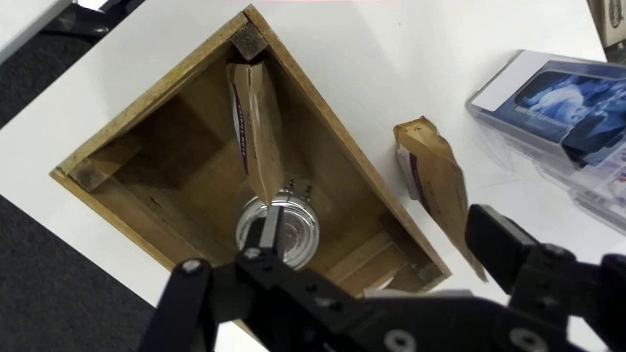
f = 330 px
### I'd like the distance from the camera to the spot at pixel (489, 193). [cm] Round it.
53 cm.

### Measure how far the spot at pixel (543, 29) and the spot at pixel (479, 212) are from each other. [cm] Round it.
45 cm.

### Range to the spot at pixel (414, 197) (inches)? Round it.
19 in.

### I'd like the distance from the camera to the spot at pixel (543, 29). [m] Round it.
0.46 m.

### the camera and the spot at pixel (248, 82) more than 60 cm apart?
No.

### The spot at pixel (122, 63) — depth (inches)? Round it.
15 in.

